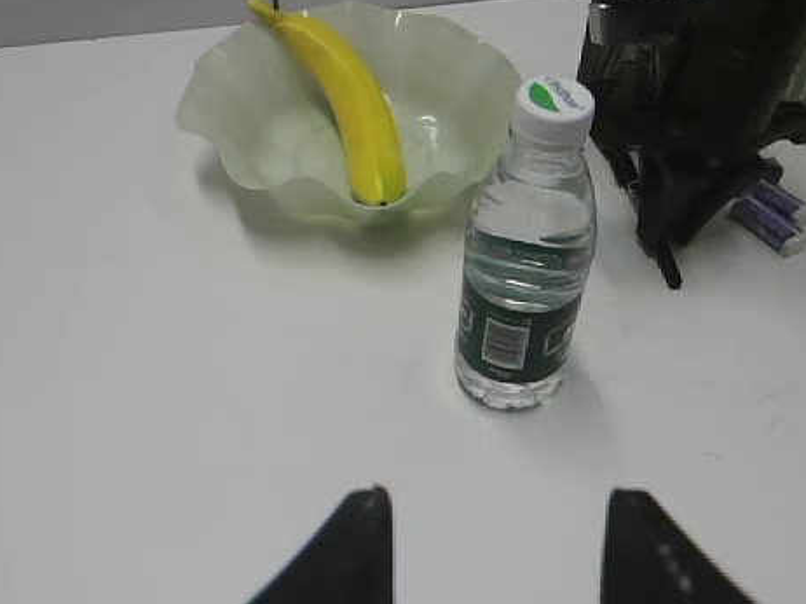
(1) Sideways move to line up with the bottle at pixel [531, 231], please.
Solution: Something like 1.8 centimetres right.
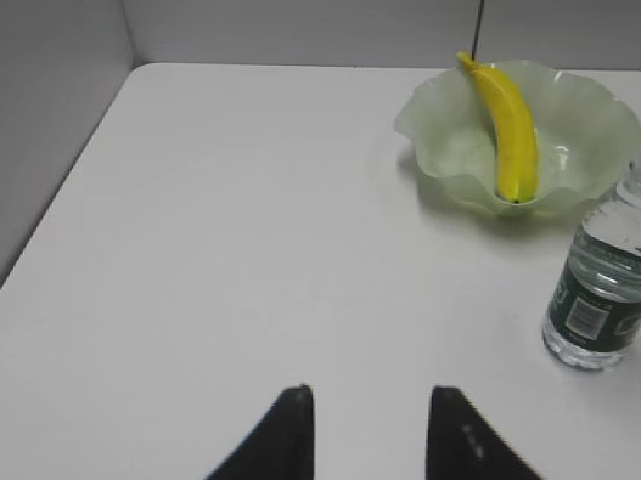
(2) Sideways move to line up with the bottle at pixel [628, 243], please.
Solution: Something like 14.6 centimetres right.
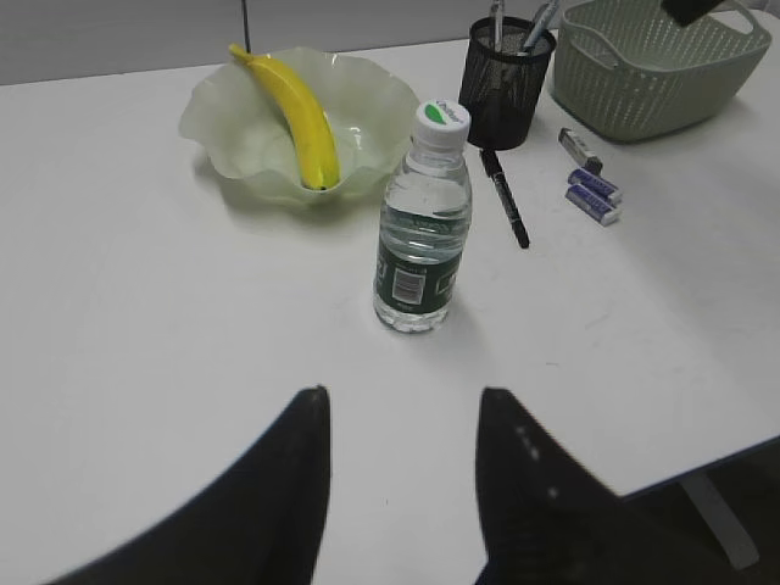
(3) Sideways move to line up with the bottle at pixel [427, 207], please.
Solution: Something like 1.8 centimetres right.
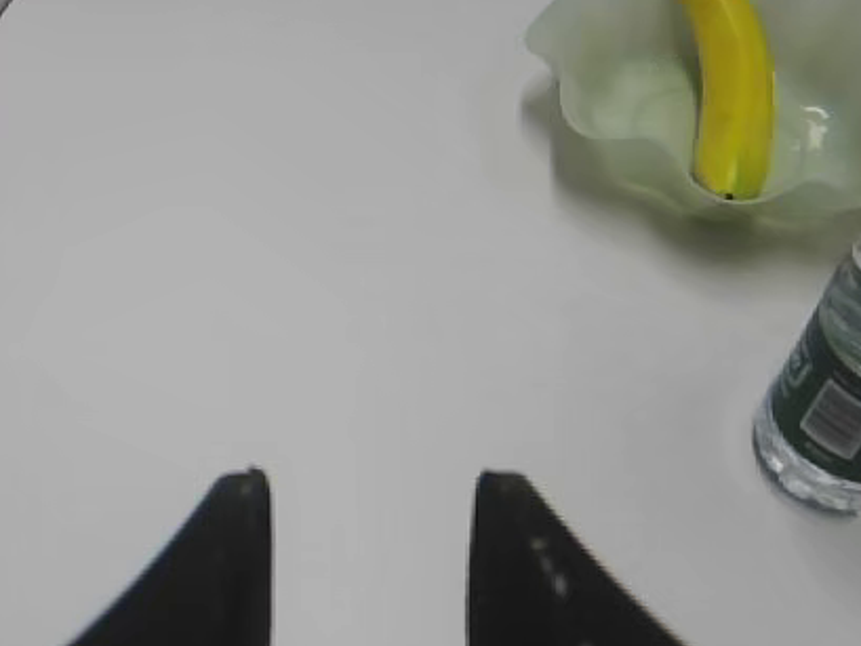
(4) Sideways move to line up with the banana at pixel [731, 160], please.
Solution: Something like 17.5 centimetres right.
